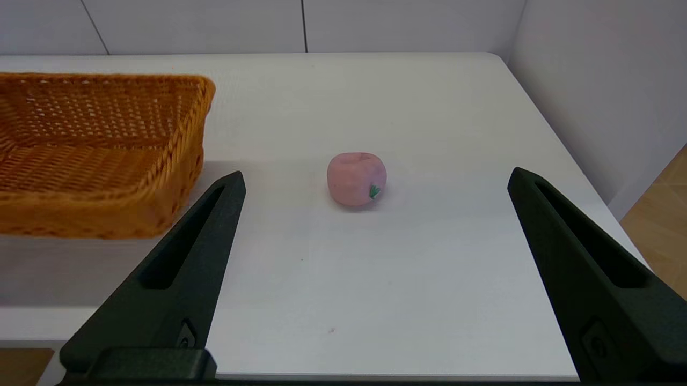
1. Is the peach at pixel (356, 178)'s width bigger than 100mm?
No.
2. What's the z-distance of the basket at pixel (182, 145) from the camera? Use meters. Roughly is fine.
0.33m.
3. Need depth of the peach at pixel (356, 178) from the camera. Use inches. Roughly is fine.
14in.
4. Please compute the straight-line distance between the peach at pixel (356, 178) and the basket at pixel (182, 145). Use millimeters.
172mm.
